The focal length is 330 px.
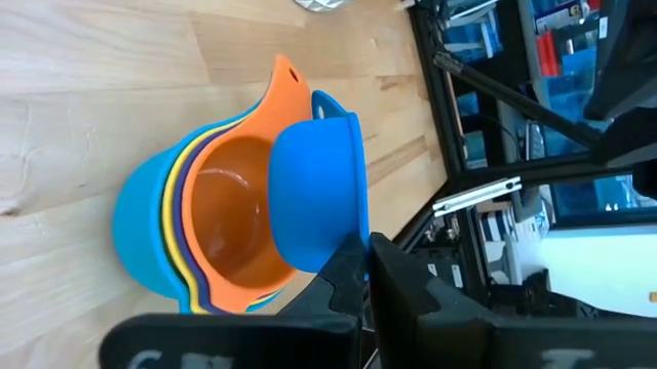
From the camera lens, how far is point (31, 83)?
0.142 metres

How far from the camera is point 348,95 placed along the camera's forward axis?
354 millimetres

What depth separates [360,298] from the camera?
65mm

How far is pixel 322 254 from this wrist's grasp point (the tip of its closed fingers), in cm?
1.4

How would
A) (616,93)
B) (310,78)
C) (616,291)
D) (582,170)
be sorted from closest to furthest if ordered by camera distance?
(616,93) → (310,78) → (582,170) → (616,291)

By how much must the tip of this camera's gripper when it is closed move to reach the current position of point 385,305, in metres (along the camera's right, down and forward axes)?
(0.003, 0.009, -0.031)

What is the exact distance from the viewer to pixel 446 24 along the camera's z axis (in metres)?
0.646

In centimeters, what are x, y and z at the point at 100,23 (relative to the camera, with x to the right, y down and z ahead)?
(-11.6, -8.3, 16.4)

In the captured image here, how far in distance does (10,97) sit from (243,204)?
0.360 feet

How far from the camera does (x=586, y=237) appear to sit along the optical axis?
312.9cm

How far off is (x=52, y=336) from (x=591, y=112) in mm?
306

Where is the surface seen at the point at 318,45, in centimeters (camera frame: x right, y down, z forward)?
(-1.2, -13.8, 31.9)

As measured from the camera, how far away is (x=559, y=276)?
3.174 meters

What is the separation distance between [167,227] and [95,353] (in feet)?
0.264

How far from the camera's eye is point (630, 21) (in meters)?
0.178

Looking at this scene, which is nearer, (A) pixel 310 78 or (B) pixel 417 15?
(A) pixel 310 78

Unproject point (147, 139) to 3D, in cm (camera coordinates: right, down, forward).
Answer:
(-9.9, -2.6, 17.7)

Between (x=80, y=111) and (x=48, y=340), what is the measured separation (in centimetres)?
10.1

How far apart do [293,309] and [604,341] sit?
45 millimetres

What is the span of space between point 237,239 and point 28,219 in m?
0.091

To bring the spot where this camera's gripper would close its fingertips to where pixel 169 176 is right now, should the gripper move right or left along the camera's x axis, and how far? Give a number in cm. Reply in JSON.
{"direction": "left", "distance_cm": 7.2}

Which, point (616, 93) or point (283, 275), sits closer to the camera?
point (283, 275)

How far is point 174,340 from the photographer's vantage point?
0.036m

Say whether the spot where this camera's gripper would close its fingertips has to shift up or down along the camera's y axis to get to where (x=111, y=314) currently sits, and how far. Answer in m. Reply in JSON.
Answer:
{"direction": "down", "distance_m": 0.040}

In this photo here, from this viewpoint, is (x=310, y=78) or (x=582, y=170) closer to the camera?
(x=310, y=78)

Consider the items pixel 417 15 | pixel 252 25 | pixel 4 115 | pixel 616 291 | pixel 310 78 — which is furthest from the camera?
pixel 616 291

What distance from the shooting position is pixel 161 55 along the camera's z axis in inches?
7.41
